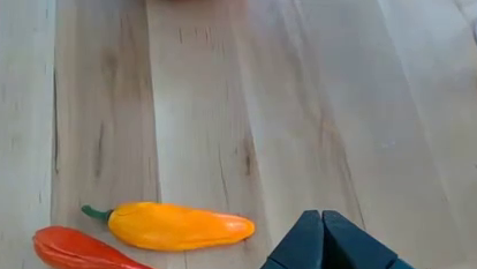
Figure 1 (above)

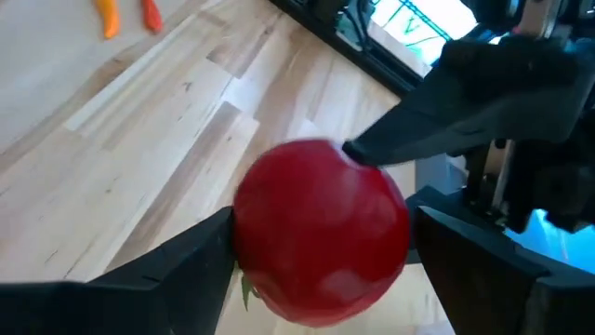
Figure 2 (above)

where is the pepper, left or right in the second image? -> left
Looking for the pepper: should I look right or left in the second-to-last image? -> left
